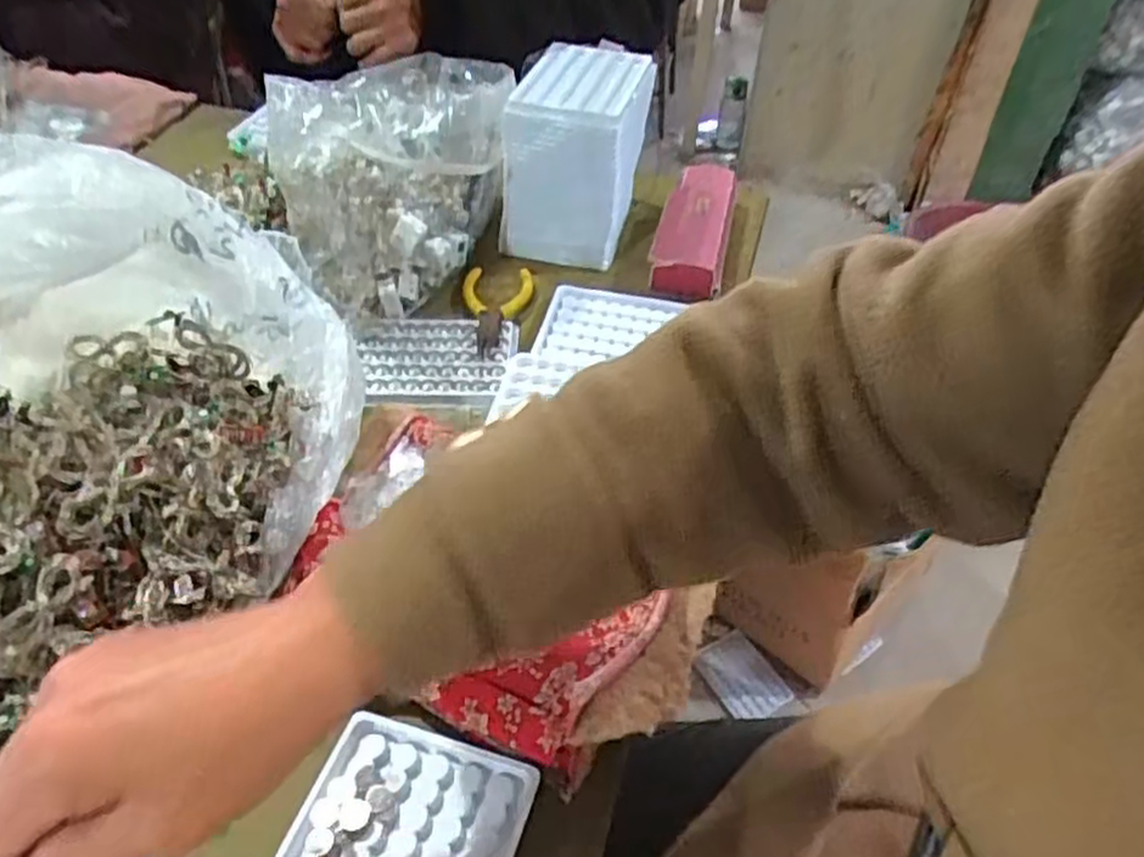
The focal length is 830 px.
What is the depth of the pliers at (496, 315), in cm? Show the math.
Edge pixels: (480, 266), (480, 355)
True size across the view ≈ 6.8 cm
Size in the image = 355 - 266 = 89 px
Depth = focal length × true size / size in the image = 830 × 6.8 / 89 = 63.4 cm
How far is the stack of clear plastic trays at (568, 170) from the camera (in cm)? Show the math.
Edge pixels: (589, 45), (547, 263)
True size across the view ≈ 18.2 cm
Size in the image = √((589 - 547)² + (263 - 45)²) = 222 px
Depth = focal length × true size / size in the image = 830 × 18.2 / 222 = 68.0 cm
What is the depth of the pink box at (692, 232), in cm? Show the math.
Edge pixels: (705, 163), (681, 300)
True size across the view ≈ 11.9 cm
Size in the image = √((705 - 681)² + (300 - 163)²) = 139 px
Depth = focal length × true size / size in the image = 830 × 11.9 / 139 = 71.1 cm
